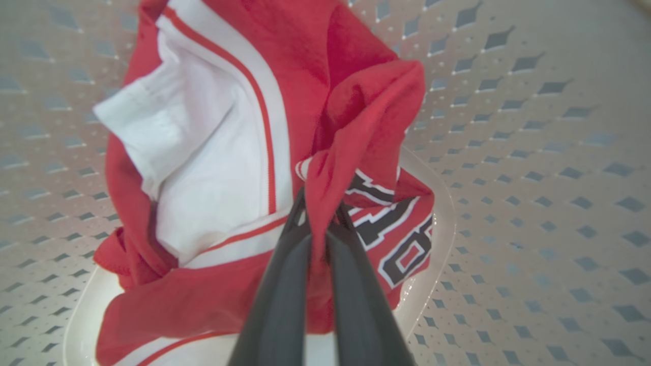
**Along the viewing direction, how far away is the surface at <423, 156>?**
15.2 centimetres

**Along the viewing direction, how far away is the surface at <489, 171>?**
12.1 centimetres

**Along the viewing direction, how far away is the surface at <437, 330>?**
14.3 centimetres

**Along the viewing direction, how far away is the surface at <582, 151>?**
8.2 centimetres

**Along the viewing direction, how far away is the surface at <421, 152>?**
15.0 centimetres

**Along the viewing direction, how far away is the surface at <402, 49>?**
10.1 centimetres

